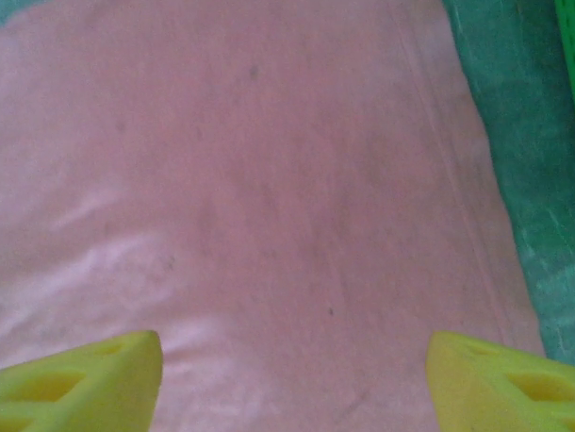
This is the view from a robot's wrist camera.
The 3D distance between the spot at pixel (x=146, y=408) and the spot at pixel (x=491, y=7) comes to 198 millimeters.
The 3D distance between the spot at pixel (x=216, y=371) and the spot at pixel (x=333, y=365) comes to 71 millimeters.
The 3D distance between the spot at pixel (x=66, y=162) and the spot at pixel (x=401, y=17) comes to 191 millimeters.
